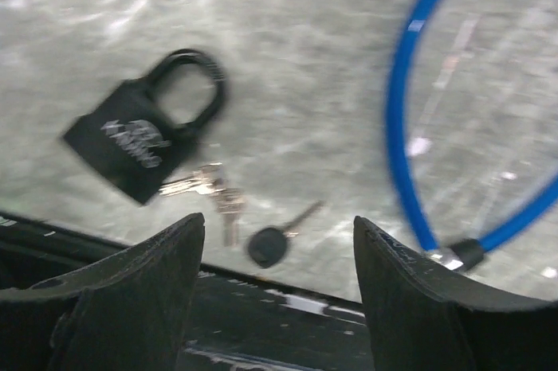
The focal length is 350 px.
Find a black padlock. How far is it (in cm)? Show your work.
Pixel: (130, 142)
Endpoints: (100, 174), (207, 54)
Span in pixels = √((207 - 100)² + (174 - 54)²) = 161 px
Physical span ≈ 8.8 cm
Depth = focal length × physical span / span in pixels = 350 × 8.8 / 161 = 19.1 cm
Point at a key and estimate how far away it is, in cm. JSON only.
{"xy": [230, 201], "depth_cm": 22.8}
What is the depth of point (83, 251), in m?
0.220
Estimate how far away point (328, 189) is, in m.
0.236
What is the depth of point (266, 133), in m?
0.218
